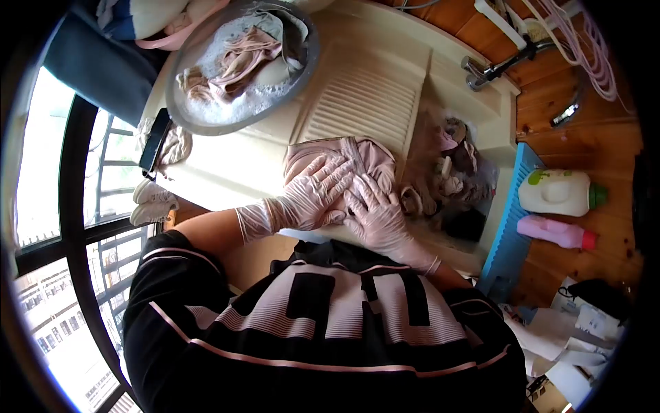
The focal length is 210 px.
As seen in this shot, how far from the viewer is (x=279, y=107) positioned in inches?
15.92

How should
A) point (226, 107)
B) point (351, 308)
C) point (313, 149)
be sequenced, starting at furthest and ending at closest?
point (313, 149)
point (226, 107)
point (351, 308)

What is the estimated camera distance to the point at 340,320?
16.6cm

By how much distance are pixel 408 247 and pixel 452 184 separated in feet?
0.97

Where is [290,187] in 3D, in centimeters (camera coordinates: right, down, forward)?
(-6.5, -2.7, 38.6)

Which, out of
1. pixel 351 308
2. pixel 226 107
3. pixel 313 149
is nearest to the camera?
pixel 351 308

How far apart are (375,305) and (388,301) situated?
0.62 inches

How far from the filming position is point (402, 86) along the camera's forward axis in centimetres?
42.4

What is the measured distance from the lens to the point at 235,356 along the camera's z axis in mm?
115

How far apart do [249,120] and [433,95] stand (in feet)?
1.74

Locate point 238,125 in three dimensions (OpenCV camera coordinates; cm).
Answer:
(-13.5, -11.9, 29.3)

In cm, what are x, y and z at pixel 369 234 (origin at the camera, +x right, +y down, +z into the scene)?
(8.1, 5.8, 38.2)

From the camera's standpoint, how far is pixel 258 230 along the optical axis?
325 mm

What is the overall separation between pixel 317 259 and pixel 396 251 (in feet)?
0.49

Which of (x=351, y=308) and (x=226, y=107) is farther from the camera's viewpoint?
(x=226, y=107)

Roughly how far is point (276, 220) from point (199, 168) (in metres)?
0.24

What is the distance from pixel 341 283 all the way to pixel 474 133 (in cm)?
64.1

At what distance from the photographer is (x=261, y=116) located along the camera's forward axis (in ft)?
0.99

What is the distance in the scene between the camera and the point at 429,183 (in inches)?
22.00

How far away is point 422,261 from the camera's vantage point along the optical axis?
13.20 inches

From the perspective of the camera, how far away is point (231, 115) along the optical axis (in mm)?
328

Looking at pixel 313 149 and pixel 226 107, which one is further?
pixel 313 149
